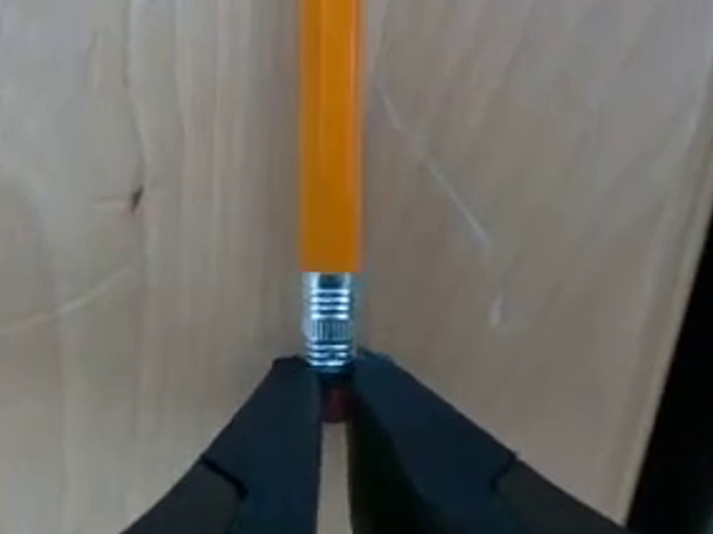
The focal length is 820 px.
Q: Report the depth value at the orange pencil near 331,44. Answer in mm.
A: roughly 98 millimetres
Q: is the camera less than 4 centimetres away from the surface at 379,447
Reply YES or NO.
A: NO
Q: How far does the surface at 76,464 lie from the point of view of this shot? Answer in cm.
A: roughly 10.7 centimetres
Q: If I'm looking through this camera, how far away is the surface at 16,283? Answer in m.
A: roughly 0.101 metres
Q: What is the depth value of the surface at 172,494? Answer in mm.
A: roughly 66 millimetres
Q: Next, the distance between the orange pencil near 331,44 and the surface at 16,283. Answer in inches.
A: roughly 2.0 inches
